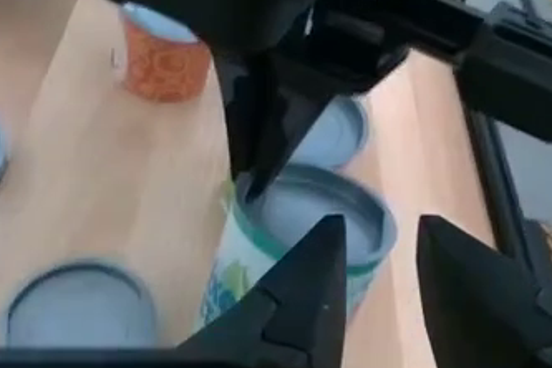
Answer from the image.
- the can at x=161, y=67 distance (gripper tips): 26cm
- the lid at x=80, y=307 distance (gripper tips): 19cm
